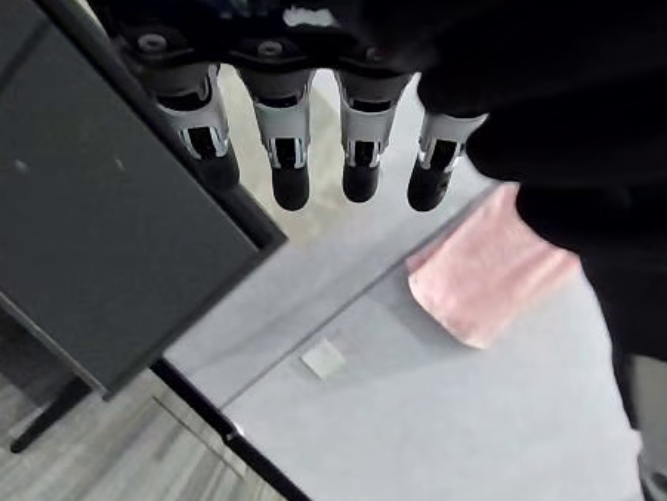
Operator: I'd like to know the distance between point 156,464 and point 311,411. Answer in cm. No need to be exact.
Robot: 37
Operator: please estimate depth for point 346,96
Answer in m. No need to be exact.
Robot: 0.15
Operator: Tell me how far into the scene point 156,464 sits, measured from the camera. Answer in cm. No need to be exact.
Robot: 93
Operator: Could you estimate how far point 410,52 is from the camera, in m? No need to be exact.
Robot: 0.08
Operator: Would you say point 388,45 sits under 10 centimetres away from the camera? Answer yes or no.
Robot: Yes.
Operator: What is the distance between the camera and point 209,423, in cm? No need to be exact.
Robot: 120
